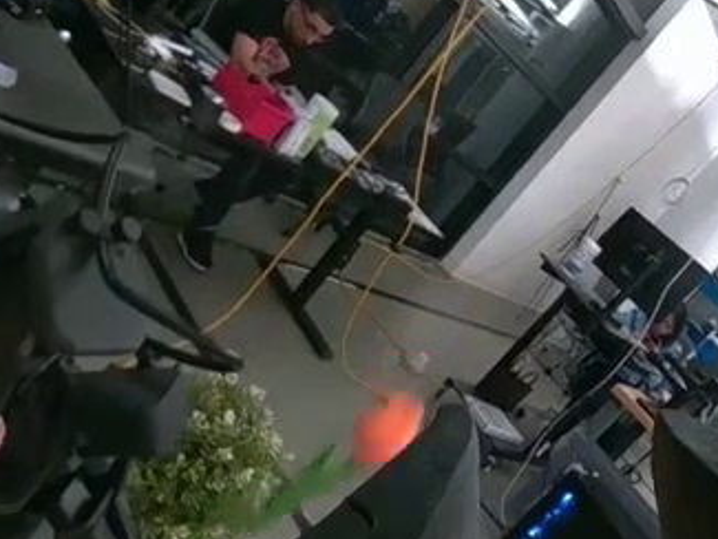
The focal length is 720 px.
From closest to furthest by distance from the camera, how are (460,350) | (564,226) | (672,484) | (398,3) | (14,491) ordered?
(672,484) < (14,491) < (398,3) < (460,350) < (564,226)

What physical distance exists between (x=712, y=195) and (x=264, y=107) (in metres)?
3.800

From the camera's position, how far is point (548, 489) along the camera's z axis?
300.3 centimetres

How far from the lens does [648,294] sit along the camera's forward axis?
3195 millimetres

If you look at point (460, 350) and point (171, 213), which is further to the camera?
point (460, 350)

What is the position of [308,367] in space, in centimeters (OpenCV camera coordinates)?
(-20.5, 42.8, 319.1)

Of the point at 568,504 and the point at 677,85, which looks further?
the point at 677,85

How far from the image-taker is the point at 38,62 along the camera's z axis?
4.076ft

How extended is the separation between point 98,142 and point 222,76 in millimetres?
1443

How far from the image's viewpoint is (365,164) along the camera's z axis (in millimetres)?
3104

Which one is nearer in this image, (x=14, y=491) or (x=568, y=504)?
(x=14, y=491)

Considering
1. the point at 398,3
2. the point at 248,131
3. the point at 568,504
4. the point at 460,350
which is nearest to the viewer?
the point at 248,131

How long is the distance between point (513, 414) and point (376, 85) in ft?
6.455

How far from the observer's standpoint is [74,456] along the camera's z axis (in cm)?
40.8

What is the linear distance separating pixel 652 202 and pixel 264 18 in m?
3.332

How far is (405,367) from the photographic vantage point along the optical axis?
3.808 meters

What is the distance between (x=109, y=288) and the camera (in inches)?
15.02

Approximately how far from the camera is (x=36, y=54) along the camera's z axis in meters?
1.260

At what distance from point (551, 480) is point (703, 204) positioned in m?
2.909

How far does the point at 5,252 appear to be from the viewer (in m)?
0.364

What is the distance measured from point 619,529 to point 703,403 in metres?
0.829

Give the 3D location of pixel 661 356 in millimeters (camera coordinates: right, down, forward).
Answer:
(1462, 420, 3258)

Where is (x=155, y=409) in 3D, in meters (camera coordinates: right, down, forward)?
(-0.104, 0.075, 0.404)
